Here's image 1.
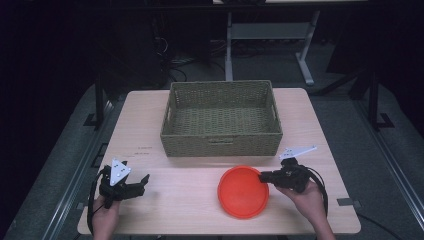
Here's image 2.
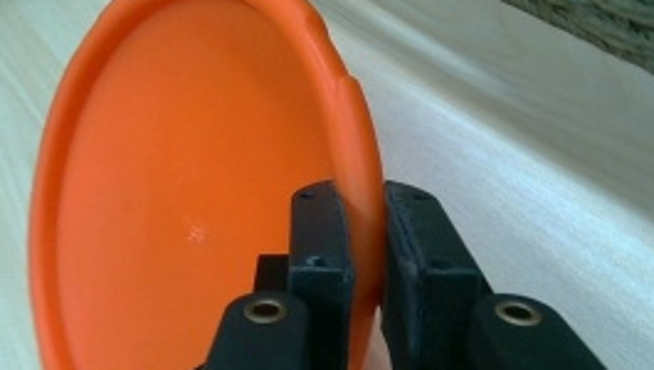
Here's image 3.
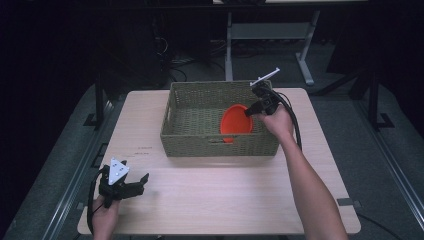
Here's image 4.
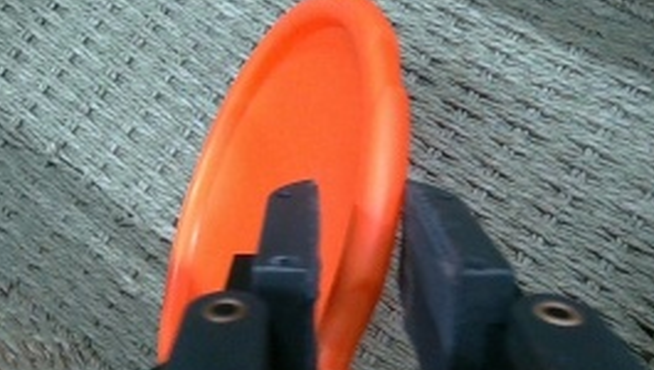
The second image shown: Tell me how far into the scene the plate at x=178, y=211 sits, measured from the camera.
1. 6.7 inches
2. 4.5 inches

1.

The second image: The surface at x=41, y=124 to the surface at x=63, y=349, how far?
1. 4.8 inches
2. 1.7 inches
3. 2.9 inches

1.

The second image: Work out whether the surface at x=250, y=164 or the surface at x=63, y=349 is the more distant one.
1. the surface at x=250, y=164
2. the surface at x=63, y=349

2.

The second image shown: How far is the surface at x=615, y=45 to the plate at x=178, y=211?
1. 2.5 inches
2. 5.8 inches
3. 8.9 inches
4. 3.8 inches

2.

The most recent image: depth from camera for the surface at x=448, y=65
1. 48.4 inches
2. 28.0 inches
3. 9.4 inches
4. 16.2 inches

3.

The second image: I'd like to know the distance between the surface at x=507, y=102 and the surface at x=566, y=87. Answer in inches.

0.7 inches

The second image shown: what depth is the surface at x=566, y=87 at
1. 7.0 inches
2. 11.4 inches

1.

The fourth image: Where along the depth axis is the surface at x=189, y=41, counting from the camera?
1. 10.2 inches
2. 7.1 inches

1.

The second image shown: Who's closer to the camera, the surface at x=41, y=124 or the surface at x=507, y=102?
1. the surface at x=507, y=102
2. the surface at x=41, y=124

1.

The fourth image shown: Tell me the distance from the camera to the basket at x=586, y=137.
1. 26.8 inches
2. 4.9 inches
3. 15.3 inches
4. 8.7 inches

4.

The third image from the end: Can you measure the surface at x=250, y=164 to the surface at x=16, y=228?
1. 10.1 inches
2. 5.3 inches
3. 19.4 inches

2.

